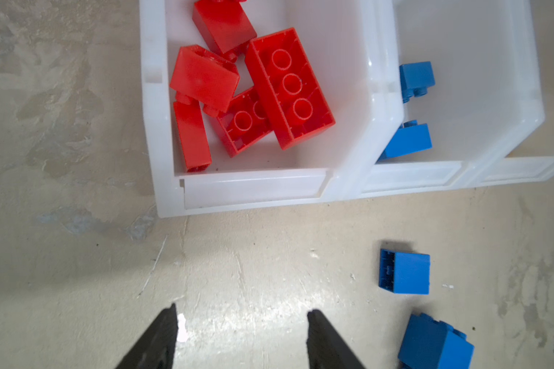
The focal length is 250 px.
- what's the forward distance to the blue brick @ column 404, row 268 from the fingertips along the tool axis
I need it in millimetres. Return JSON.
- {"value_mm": 90}
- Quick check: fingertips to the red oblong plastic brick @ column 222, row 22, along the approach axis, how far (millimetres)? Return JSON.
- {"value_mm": 144}
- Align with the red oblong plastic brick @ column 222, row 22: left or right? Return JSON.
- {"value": "left"}
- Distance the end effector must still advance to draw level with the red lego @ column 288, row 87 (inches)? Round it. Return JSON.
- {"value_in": 4}
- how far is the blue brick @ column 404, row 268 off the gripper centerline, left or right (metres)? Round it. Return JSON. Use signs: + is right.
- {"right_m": 0.14}
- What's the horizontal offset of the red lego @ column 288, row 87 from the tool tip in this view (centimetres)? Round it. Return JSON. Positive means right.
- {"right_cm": 3}
